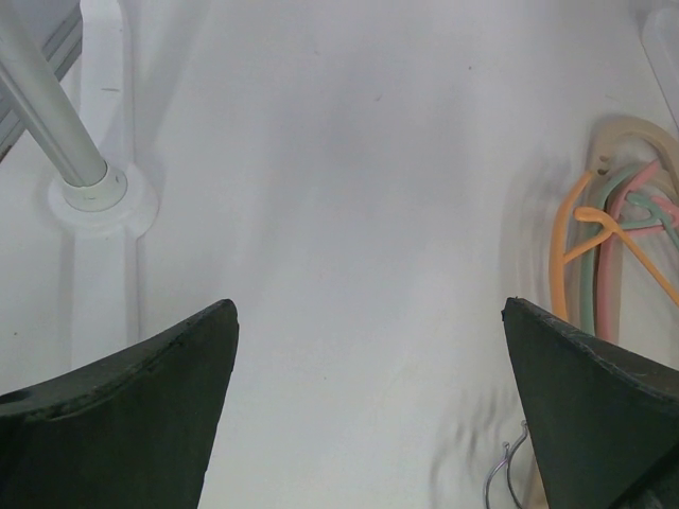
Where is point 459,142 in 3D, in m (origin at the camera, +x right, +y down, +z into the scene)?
(0.101, -0.093, 0.373)

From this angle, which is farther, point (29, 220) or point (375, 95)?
point (375, 95)

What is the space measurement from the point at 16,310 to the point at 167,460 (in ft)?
0.817

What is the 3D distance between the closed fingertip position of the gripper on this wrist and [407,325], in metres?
0.161

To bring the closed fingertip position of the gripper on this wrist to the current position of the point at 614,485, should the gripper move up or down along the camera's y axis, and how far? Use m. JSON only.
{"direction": "down", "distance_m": 0.024}

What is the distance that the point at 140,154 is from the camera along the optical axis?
0.349 meters

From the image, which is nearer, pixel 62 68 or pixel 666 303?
pixel 666 303

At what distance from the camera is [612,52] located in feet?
1.427

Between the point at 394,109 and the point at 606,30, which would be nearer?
the point at 394,109

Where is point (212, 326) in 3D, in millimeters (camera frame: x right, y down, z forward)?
(-35, 20, 129)

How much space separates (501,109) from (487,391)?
0.245 m

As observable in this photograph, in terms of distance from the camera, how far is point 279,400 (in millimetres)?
279

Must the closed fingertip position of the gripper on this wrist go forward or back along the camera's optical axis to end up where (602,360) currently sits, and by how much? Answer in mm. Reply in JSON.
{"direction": "back", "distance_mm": 62}

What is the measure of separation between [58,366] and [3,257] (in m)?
0.086

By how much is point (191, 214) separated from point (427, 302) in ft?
0.578

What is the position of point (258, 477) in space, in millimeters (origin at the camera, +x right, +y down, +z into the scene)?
(-45, 126, 260)

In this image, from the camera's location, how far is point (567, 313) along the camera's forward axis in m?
0.310

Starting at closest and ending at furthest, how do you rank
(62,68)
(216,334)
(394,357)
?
(216,334)
(394,357)
(62,68)

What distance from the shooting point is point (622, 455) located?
0.075m

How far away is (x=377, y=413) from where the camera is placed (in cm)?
27.8

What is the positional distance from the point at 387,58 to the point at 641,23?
28.9 centimetres

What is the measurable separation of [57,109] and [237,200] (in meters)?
0.122

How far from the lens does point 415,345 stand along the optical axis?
0.298 metres

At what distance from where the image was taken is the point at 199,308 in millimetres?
301

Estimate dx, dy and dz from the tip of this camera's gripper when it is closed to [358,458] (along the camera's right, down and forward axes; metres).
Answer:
(0.001, 0.102, 0.118)

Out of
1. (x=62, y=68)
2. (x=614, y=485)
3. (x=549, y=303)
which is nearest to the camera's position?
(x=614, y=485)

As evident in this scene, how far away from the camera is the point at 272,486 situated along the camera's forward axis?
0.848 feet
